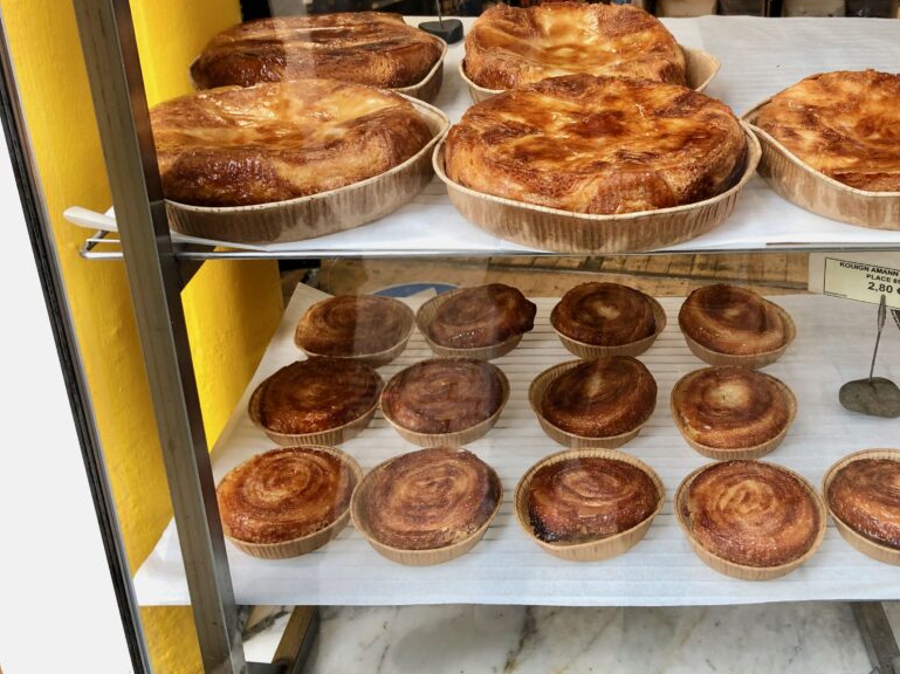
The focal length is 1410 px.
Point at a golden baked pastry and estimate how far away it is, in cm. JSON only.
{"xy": [597, 145], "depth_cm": 94.4}
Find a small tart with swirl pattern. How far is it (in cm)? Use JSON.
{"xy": [427, 500], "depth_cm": 108.9}
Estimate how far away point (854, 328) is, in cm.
129.6
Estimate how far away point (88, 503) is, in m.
1.01
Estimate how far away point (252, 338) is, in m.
1.25
